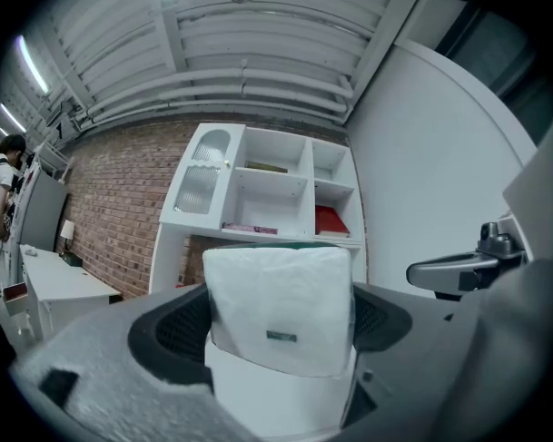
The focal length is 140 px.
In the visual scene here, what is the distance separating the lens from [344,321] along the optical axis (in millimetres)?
62

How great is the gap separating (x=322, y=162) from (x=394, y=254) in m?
0.823

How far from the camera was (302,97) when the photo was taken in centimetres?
96.4

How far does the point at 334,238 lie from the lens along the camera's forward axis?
61.6 centimetres

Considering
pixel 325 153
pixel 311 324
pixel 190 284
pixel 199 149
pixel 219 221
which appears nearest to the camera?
pixel 311 324

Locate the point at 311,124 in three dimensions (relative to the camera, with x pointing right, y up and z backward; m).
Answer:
(0.385, 1.050, -1.282)

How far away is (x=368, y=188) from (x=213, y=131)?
1.238 m

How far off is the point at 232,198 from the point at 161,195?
0.672 meters

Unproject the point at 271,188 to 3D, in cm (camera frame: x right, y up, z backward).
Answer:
(-3.3, 19.7, -80.8)

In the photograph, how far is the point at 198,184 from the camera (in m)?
0.589

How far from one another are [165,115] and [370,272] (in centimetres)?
261.3

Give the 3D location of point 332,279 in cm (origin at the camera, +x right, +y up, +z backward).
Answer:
(2.8, -2.9, -6.3)

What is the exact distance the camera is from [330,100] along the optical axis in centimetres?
106.9

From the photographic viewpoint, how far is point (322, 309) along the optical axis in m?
0.064

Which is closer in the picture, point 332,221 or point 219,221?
point 219,221

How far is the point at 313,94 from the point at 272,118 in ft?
1.606

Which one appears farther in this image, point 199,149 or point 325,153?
point 325,153

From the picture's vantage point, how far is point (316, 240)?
1.969 ft

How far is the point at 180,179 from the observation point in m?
0.576

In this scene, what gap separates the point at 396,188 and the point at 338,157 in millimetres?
468

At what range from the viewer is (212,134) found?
681 mm

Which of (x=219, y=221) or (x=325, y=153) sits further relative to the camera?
(x=325, y=153)

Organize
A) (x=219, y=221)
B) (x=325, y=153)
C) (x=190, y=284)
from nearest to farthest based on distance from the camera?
(x=219, y=221)
(x=190, y=284)
(x=325, y=153)
